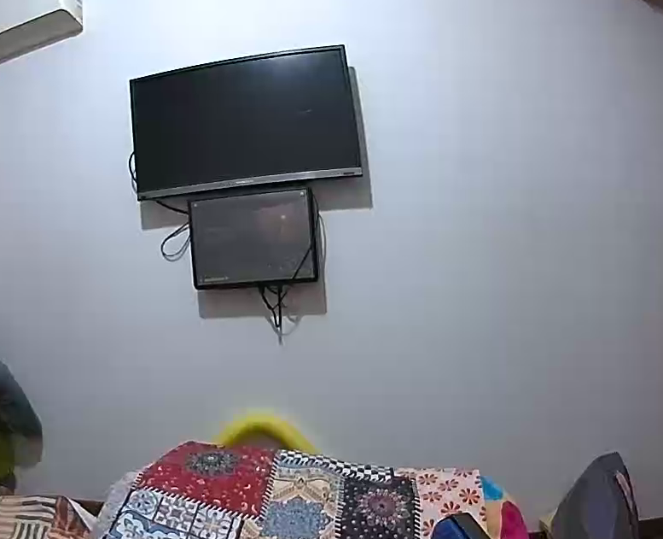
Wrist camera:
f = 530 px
Determine whether the spot at pixel [23, 426] is located at a distance greater than 100 centimetres from the camera. Reply YES or NO.
YES
From where the camera stands, is the spot at pixel [485, 144] or the spot at pixel [262, 506] closer?
spot at pixel [262, 506]
From the camera, how far is the spot at pixel [539, 437]? Give it in cm.
163
